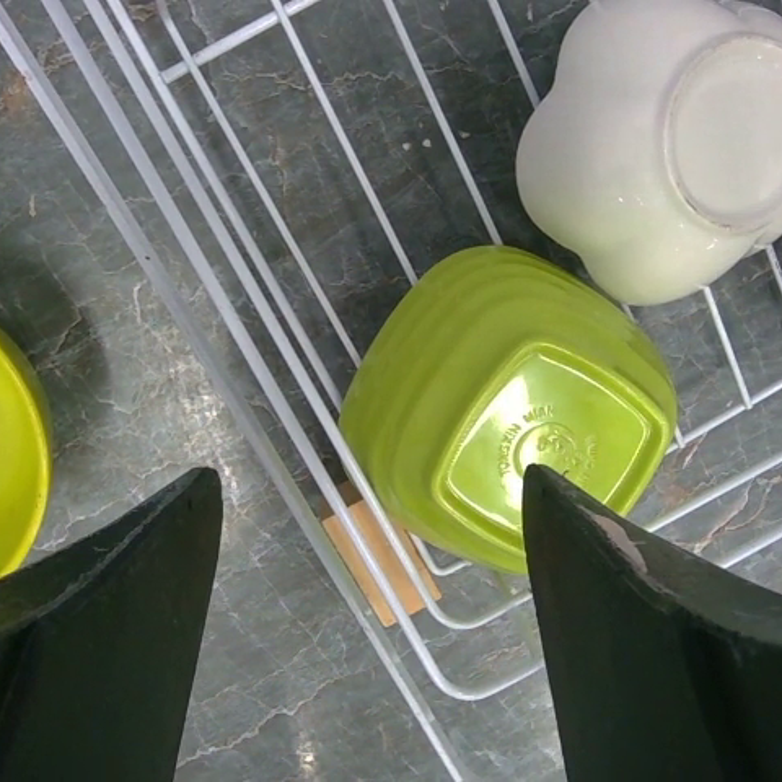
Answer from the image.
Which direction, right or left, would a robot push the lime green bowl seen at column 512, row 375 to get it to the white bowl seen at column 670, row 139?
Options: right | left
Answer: right
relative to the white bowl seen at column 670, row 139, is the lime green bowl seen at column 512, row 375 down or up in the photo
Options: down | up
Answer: down
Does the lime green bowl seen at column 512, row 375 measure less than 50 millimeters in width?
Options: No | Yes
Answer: No
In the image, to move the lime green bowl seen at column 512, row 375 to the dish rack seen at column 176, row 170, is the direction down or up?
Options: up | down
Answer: up
